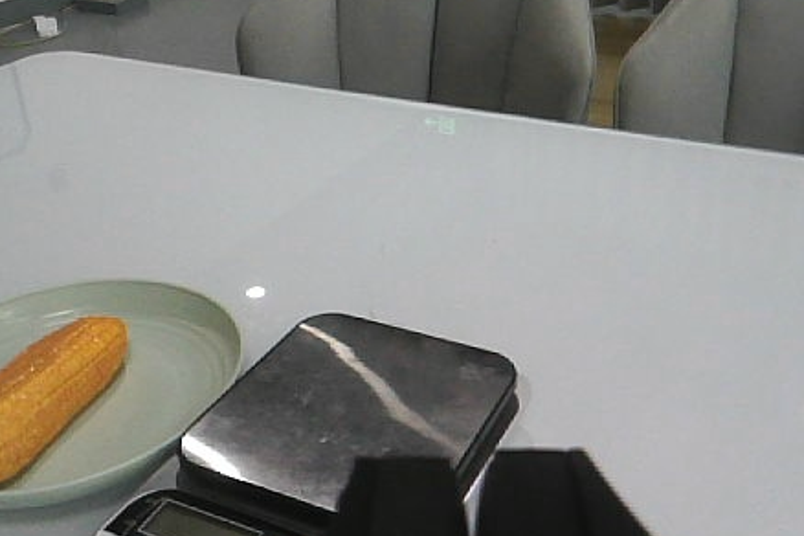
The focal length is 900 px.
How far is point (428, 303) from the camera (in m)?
0.618
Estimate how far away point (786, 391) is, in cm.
53.4
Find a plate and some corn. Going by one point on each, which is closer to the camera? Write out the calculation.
Plate: pixel (184, 340), depth ≈ 56.6 cm
Corn: pixel (8, 419), depth ≈ 45.6 cm
Depths: 45.6 < 56.6
Closer: corn
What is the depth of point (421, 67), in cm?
127.7
